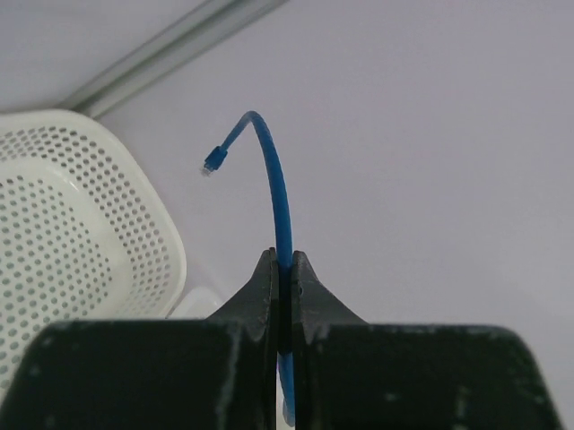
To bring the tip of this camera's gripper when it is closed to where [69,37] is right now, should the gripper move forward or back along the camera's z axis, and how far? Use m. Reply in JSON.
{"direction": "forward", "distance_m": 0.091}

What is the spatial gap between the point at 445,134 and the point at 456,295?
0.204 metres

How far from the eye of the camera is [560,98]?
31.6cm

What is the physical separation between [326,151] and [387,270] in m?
0.169

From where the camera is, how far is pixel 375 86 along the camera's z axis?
34.1 centimetres

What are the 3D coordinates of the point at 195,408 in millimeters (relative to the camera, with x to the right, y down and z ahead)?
(-8, 16, 30)

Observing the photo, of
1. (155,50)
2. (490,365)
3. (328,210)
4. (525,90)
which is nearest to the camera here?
(490,365)

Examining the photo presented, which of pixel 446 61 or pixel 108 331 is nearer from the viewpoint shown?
pixel 108 331

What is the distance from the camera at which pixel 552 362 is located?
1.476 ft

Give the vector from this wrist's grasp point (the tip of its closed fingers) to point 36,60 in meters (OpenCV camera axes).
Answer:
(-0.180, -0.130, 0.099)

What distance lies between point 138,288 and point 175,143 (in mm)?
188

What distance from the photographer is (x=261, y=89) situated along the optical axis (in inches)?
14.29

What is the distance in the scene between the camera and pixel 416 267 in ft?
1.391

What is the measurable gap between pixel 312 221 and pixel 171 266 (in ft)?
0.611

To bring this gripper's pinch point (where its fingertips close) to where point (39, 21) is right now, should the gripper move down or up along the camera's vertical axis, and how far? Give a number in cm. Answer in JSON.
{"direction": "up", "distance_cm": 13.0}

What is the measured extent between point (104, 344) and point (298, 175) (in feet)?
1.220

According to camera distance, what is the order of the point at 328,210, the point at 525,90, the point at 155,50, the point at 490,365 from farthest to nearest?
the point at 328,210, the point at 155,50, the point at 525,90, the point at 490,365

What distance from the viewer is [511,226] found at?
37.9 centimetres

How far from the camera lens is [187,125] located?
39.7 cm

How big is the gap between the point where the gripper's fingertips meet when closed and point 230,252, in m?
0.328

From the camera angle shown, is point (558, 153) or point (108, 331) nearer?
point (108, 331)

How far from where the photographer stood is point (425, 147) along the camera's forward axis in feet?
1.176

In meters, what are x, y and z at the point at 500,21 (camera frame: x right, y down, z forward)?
(0.181, -0.169, 0.298)

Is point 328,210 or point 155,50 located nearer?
point 155,50

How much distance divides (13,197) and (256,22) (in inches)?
12.05

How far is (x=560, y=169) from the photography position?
344 millimetres

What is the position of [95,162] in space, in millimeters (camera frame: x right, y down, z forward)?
(-231, -66, 414)
